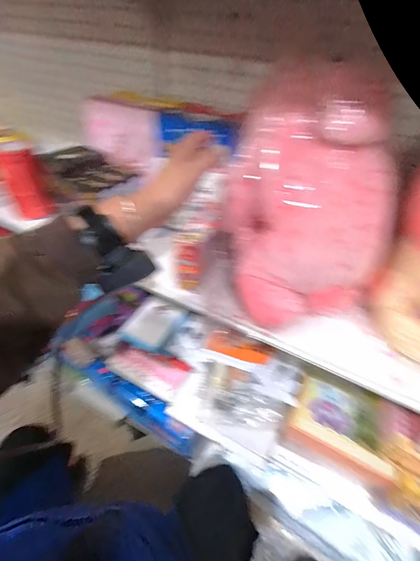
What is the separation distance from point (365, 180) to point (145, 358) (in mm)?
630

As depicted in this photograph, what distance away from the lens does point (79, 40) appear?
69.7 centimetres

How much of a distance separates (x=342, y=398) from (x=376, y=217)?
1.370 ft

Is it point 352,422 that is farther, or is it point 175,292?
point 352,422

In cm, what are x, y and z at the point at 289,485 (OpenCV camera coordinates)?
(17.4, 44.8, 62.6)

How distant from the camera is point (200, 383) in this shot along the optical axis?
27.00 inches

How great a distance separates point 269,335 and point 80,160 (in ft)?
1.630

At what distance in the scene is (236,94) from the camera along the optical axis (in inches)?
22.00

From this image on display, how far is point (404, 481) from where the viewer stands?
19.64 inches

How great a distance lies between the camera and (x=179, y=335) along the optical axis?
2.316 ft

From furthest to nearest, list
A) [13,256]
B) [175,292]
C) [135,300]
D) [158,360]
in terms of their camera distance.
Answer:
[135,300] → [158,360] → [175,292] → [13,256]

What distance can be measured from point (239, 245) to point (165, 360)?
1.455 ft

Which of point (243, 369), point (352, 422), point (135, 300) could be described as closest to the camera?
point (352, 422)

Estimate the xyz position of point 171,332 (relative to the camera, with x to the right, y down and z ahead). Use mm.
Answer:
(-94, 128, 706)

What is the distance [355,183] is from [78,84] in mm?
867

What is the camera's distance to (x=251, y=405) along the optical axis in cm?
62.9

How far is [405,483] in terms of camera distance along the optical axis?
1.634ft

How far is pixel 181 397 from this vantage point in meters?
0.672

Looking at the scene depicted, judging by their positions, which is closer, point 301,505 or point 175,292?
point 175,292

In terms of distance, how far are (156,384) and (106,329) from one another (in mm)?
195

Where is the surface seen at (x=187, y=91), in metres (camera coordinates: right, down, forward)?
(-0.044, -0.374, 0.569)

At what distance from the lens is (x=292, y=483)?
62.3 cm

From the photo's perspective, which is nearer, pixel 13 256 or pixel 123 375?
pixel 13 256
